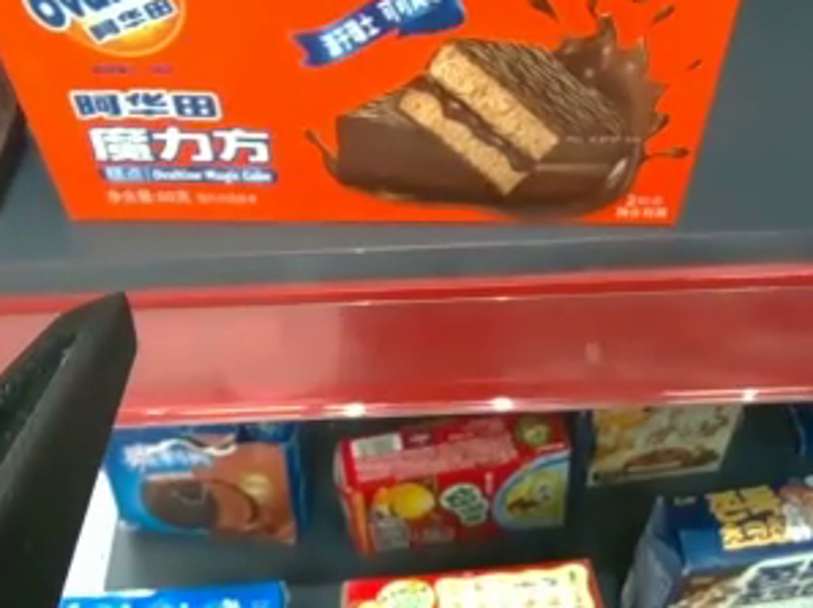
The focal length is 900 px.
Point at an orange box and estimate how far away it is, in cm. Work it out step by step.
Position in the image: (304, 55)
Edges: (1, 53), (724, 53)
Span in pixels = 724 - 1 = 723 px
Real span ≈ 15.5 cm
Distance from the camera = focal length * real span / span in pixels = 900 * 15.5 / 723 = 19.3 cm
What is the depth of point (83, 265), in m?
0.218
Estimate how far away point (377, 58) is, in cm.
19.3
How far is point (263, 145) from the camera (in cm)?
21.2
